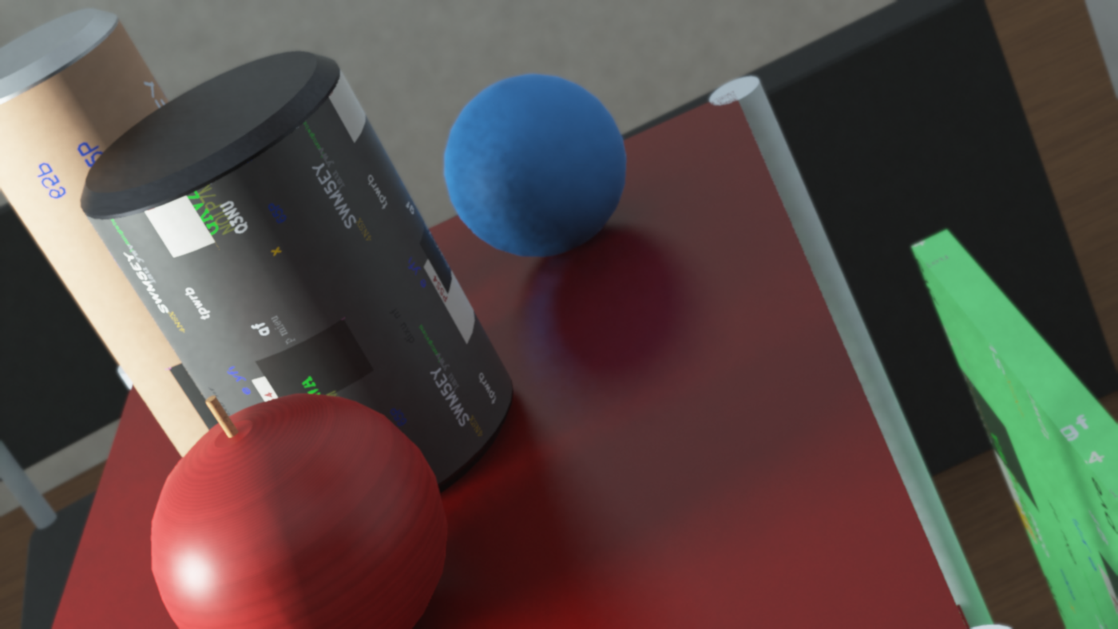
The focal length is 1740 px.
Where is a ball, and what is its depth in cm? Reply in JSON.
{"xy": [535, 165], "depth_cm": 51.3}
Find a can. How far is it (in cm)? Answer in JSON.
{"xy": [296, 258], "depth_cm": 42.0}
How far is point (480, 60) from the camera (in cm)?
338.5
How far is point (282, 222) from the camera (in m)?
0.42
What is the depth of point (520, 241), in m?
0.53
